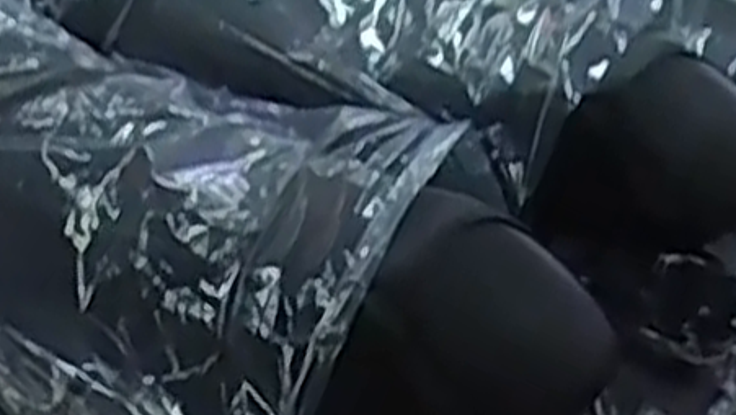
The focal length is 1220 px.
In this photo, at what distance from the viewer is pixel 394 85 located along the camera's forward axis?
0.676m

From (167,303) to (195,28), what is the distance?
24.9 centimetres

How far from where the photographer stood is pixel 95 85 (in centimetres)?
69.0

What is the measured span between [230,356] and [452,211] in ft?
0.381

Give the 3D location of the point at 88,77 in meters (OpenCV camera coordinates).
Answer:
(-0.161, -0.075, 0.701)

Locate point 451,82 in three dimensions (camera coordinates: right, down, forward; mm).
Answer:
(44, -66, 654)

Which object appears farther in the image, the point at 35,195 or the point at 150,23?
the point at 150,23

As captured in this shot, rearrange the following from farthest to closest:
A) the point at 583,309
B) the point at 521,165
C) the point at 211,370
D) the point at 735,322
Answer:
the point at 735,322 > the point at 521,165 > the point at 583,309 > the point at 211,370

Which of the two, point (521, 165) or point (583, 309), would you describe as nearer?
point (583, 309)

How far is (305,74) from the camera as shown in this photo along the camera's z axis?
688 millimetres

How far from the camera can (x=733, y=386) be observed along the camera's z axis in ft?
2.263

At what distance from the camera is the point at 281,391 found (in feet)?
1.613

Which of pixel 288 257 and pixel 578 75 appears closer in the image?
pixel 288 257

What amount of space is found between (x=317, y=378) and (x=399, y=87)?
23.4 cm

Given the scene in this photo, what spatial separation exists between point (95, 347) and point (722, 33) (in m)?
0.476

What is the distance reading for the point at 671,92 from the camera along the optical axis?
0.675 m

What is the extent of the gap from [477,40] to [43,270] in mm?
276

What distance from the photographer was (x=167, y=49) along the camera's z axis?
75.4cm

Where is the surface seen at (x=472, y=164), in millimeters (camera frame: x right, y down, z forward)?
(50, -21, 588)

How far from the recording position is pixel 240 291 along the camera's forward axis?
1.689 feet

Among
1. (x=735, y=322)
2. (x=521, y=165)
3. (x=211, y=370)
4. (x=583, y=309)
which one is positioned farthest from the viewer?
(x=735, y=322)

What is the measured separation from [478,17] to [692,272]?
18.9cm

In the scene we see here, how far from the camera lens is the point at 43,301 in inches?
22.03
